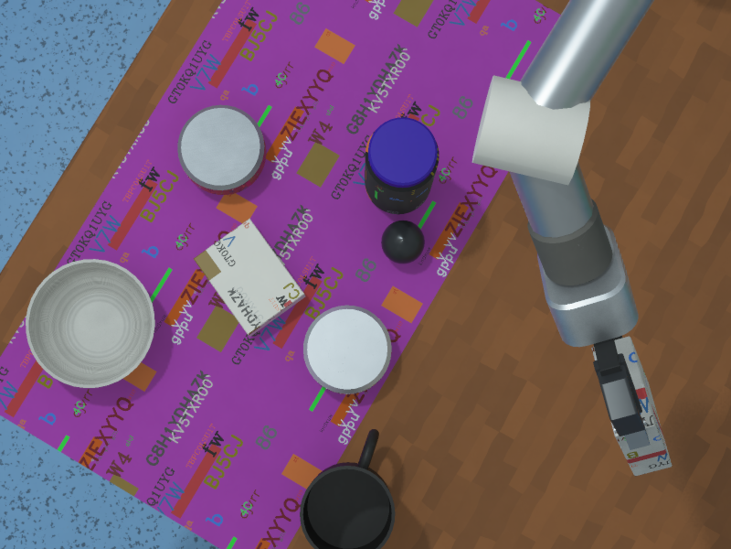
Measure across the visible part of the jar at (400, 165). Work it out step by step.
Real span ~ 6.6 cm
Edges: (365, 165), (437, 165)
Span in pixels = 437 - 365 = 72 px
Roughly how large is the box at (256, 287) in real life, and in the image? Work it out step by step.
Real span ~ 9.3 cm
Edges: (222, 239), (277, 316)
Span in pixels = sqrt((277 - 222)**2 + (316 - 239)**2) = 95 px
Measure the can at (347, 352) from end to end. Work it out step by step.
Real span ~ 8.4 cm
Edges: (347, 306), (347, 393)
Span in pixels = 393 - 306 = 87 px
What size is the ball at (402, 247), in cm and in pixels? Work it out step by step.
Real span ~ 4.2 cm
Edges: (402, 220), (402, 263)
Span in pixels = 263 - 220 = 43 px
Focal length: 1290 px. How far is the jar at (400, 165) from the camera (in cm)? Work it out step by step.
Depth = focal length * real span / span in pixels = 1290 * 6.6 / 72 = 118.2 cm
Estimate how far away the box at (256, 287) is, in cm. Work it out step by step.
Depth = focal length * real span / span in pixels = 1290 * 9.3 / 95 = 126.3 cm
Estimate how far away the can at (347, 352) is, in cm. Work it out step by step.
Depth = focal length * real span / span in pixels = 1290 * 8.4 / 87 = 124.6 cm
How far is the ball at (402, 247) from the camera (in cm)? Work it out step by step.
Depth = focal length * real span / span in pixels = 1290 * 4.2 / 43 = 126.0 cm
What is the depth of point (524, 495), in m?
1.258
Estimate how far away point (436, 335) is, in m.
1.276
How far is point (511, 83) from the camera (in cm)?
76.4
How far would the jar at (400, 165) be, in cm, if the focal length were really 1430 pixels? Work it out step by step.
Depth = focal length * real span / span in pixels = 1430 * 6.6 / 72 = 131.1 cm
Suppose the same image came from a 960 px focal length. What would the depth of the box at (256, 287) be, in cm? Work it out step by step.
Depth = focal length * real span / span in pixels = 960 * 9.3 / 95 = 94.0 cm
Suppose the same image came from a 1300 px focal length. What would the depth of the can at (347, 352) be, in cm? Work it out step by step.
Depth = focal length * real span / span in pixels = 1300 * 8.4 / 87 = 125.5 cm
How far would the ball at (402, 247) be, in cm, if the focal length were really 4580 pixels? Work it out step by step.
Depth = focal length * real span / span in pixels = 4580 * 4.2 / 43 = 447.3 cm
